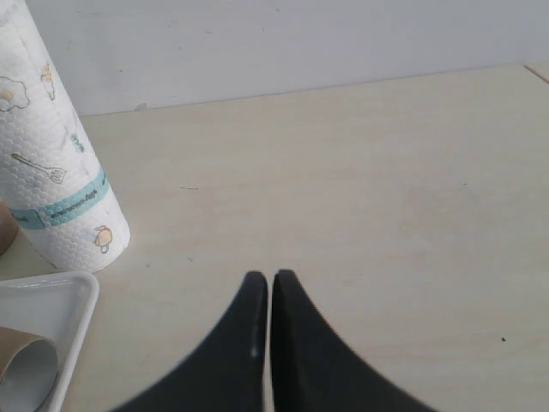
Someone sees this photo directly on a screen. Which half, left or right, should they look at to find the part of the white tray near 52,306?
Left
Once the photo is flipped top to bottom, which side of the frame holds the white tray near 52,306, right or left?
Left
